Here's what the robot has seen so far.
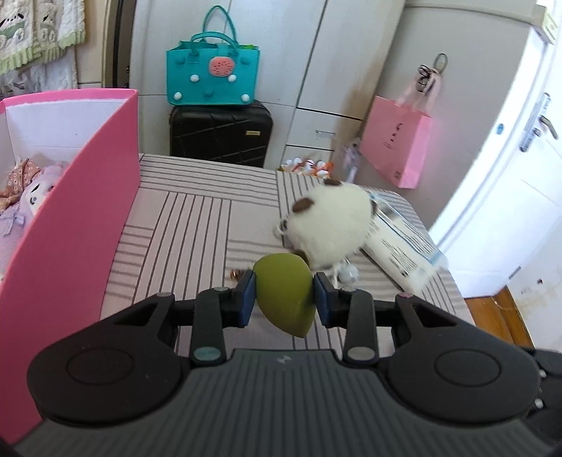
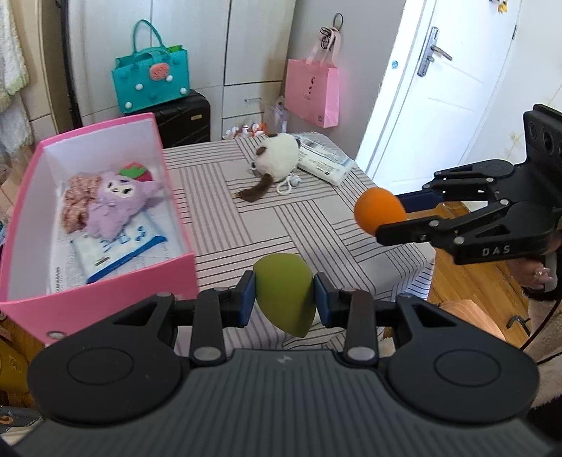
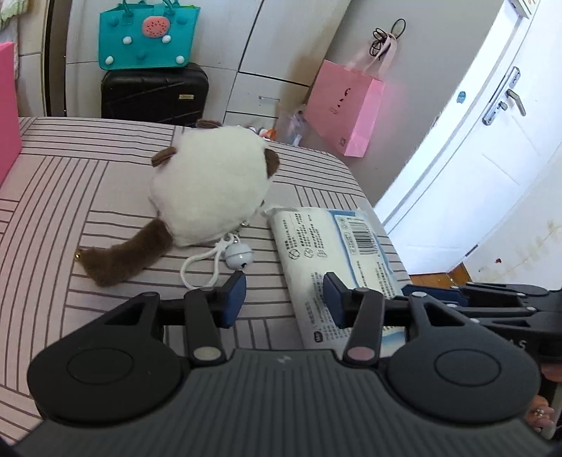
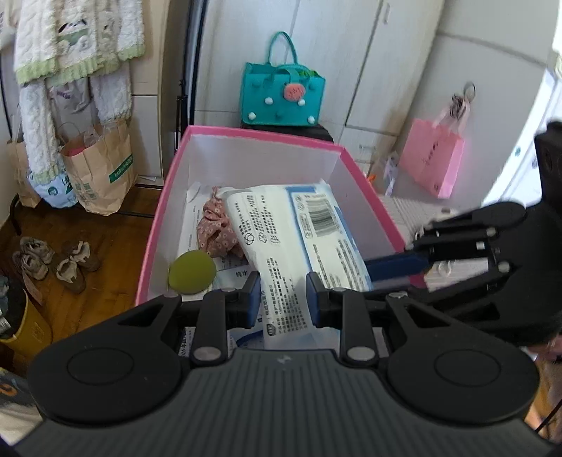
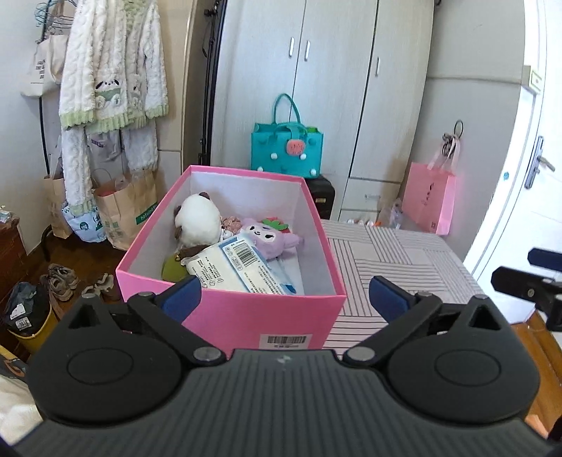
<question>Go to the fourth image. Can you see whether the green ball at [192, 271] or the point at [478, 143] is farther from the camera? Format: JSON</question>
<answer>{"estimate": "point at [478, 143]"}</answer>
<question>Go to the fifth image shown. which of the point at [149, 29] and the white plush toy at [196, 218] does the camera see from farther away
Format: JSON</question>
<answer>{"estimate": "point at [149, 29]"}</answer>
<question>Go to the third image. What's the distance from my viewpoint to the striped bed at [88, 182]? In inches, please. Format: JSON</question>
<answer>{"estimate_in": 6.7}</answer>
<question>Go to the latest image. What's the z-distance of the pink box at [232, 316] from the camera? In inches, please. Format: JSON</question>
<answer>{"estimate_in": 8.4}</answer>
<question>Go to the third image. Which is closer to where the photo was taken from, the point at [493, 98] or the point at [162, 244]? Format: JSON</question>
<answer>{"estimate": "point at [162, 244]"}</answer>
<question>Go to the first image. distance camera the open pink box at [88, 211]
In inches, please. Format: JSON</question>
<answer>{"estimate_in": 5.3}</answer>
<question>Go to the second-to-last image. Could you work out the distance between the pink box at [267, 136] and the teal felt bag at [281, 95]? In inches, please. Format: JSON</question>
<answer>{"estimate_in": 24.8}</answer>
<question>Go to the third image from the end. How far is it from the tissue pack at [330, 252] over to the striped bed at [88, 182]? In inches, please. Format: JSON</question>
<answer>{"estimate_in": 8.0}</answer>
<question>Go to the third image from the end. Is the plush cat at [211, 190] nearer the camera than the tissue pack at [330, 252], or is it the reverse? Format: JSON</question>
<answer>{"estimate": "plush cat"}</answer>
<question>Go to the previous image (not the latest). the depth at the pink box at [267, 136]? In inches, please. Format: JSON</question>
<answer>{"estimate_in": 12.4}</answer>
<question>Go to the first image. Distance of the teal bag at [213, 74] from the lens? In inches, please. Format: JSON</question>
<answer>{"estimate_in": 27.9}</answer>
